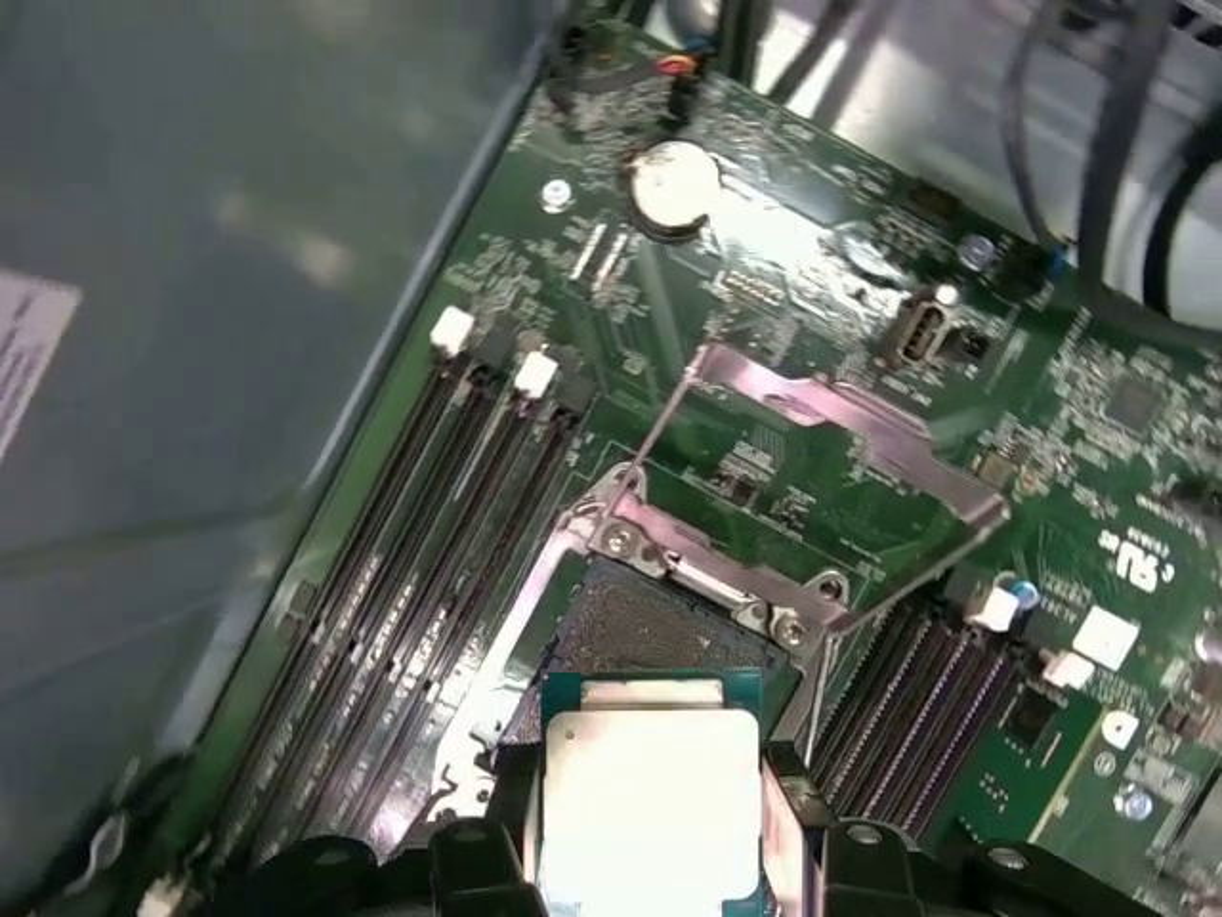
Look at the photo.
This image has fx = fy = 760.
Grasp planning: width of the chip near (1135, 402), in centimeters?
About 1.2 cm.
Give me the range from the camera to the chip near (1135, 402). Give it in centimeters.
About 18.1 cm.
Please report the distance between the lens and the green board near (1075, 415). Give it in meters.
About 0.182 m.
